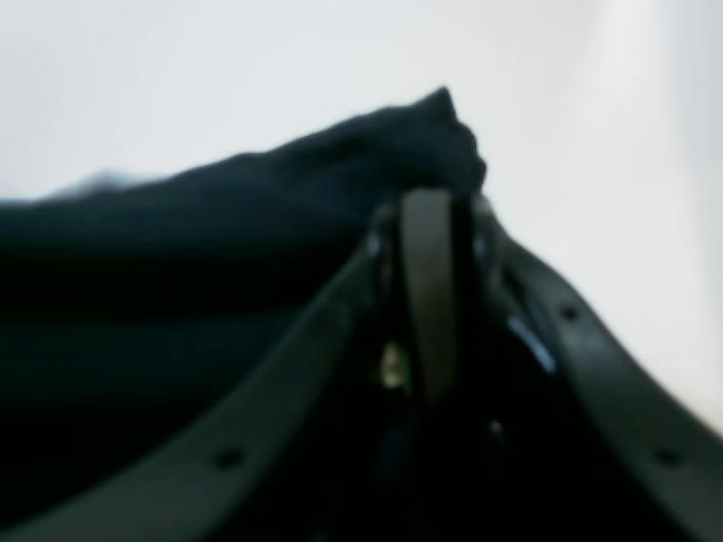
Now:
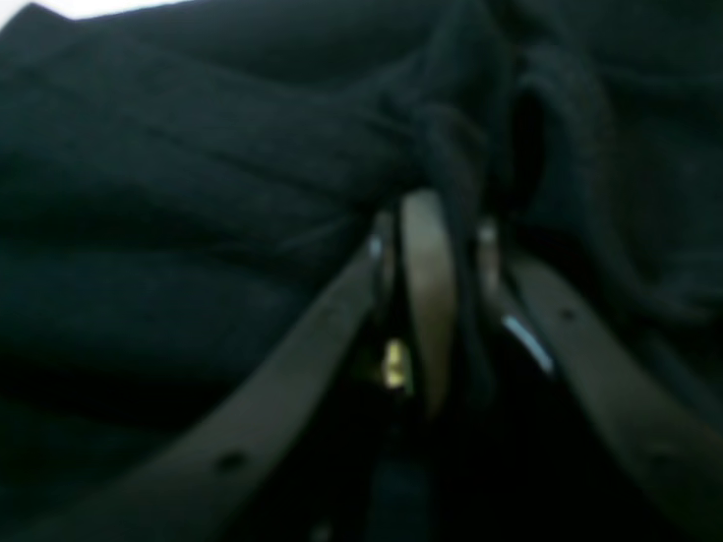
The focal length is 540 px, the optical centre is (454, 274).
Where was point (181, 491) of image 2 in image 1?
on the gripper
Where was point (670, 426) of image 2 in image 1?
on the gripper
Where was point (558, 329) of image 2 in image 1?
on the gripper
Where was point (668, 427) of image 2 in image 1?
on the gripper
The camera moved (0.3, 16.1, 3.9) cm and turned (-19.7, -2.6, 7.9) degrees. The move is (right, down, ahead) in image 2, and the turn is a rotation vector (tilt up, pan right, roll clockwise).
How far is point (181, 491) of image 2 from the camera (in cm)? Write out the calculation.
In image 1: it moves with the camera, so can't triangulate
Depth by eye ≈ 5.2 cm
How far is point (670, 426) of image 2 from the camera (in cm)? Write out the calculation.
In image 1: it moves with the camera, so can't triangulate
Depth by eye ≈ 6.1 cm
